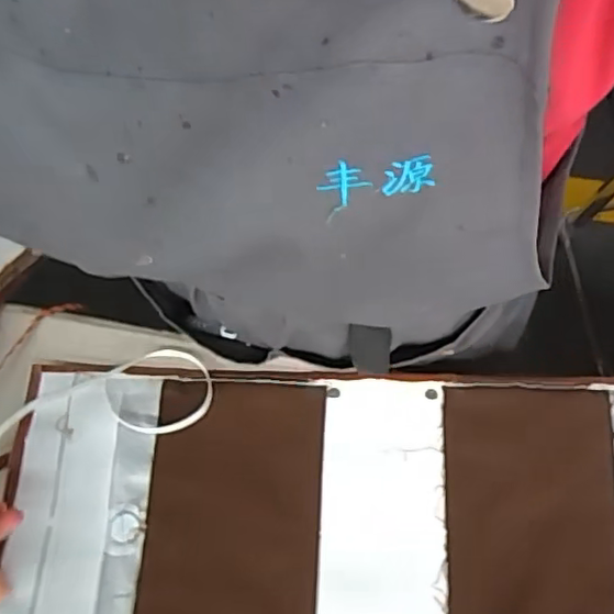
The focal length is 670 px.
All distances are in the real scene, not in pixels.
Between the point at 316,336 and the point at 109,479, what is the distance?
0.188 metres

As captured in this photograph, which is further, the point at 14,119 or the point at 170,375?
the point at 170,375

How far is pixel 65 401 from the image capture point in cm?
50.9

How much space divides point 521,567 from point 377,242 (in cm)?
30.9

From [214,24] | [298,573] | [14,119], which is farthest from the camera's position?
[298,573]

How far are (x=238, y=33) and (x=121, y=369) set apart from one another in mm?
383

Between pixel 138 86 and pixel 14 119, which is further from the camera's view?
pixel 14 119

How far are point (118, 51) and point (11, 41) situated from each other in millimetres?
34

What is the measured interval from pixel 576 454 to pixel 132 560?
1.068 feet

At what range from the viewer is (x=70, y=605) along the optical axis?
442 mm

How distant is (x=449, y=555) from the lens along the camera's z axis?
0.456 meters

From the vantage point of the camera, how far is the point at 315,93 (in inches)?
7.60

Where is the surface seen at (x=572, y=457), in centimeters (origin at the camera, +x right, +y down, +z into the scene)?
(19.5, 11.0, 47.1)

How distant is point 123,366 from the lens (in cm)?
51.8

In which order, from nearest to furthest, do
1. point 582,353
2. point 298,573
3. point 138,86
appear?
point 138,86 < point 298,573 < point 582,353

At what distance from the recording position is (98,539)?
471mm

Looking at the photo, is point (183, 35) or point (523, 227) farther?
point (523, 227)

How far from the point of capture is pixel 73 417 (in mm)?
502

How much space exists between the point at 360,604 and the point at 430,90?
0.375 meters

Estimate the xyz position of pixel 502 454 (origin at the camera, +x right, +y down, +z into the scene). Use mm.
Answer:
(145, 109, 479)

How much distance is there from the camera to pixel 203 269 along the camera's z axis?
11.13 inches

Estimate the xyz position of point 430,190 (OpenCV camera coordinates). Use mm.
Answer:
(41, -38, 218)

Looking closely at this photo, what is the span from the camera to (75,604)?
1.456 feet
